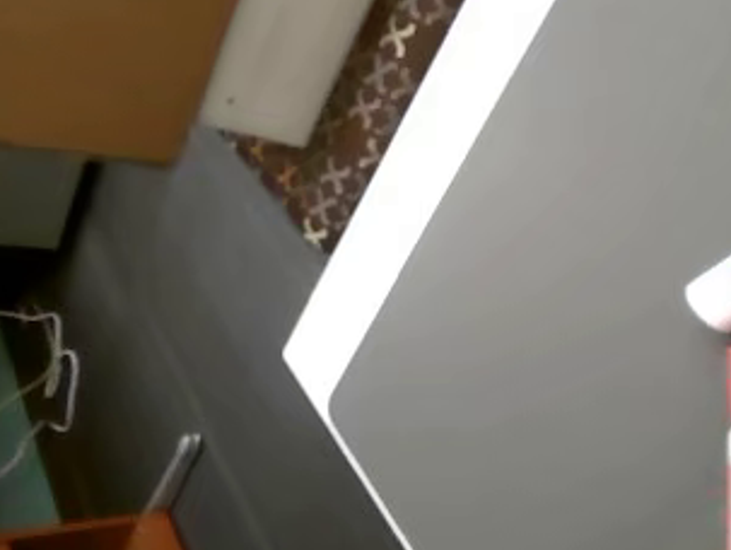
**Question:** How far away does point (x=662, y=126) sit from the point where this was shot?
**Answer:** It's about 0.31 m away.

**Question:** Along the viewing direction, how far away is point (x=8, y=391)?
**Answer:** Around 2.92 m.

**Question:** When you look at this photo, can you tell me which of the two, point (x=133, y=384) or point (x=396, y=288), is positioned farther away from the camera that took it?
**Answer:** Point (x=133, y=384) is farther.

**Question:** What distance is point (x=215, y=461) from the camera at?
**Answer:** Roughly 2.00 m.

